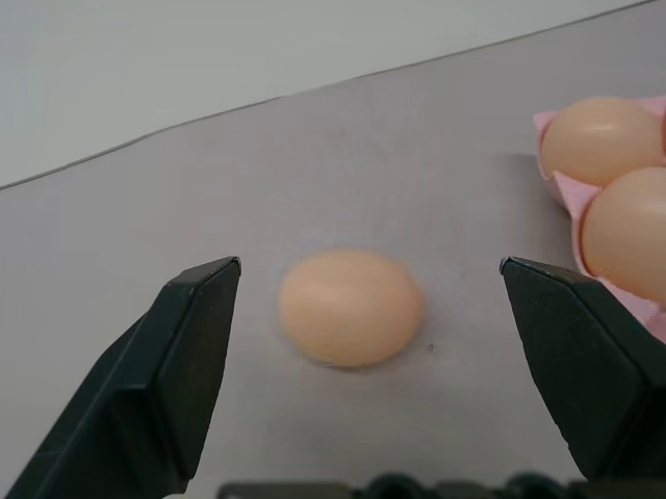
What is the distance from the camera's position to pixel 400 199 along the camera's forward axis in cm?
18.9

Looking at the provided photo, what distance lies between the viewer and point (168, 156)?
0.224 metres

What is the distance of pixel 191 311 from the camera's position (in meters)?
0.070

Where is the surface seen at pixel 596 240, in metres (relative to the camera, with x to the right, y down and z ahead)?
(0.086, -0.004, 0.131)

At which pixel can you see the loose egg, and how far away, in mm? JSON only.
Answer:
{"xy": [351, 306], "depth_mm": 126}

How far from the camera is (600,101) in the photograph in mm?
151

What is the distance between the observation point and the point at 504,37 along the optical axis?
258 millimetres

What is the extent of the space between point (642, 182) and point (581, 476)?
8.9 centimetres

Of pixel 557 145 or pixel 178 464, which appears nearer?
pixel 178 464

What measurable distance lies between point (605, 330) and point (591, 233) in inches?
3.19

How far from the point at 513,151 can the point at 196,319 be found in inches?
7.11

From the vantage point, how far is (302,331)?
128 millimetres

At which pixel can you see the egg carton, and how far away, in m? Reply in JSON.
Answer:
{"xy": [567, 199], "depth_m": 0.145}

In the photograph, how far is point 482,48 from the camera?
0.832 feet

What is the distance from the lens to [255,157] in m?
0.216

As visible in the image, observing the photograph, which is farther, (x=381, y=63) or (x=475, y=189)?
(x=381, y=63)

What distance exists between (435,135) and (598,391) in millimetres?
168

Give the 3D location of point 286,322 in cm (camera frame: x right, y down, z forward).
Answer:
(-1.5, 2.3, 13.3)
